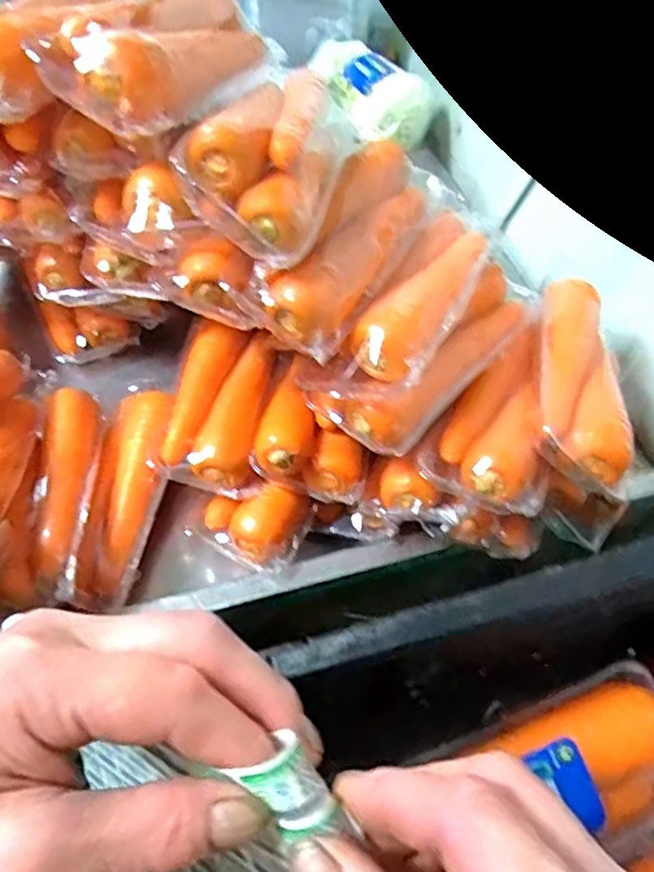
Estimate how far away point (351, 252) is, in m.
0.447
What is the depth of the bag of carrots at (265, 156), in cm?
43.4
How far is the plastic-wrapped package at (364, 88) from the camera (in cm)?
89.0
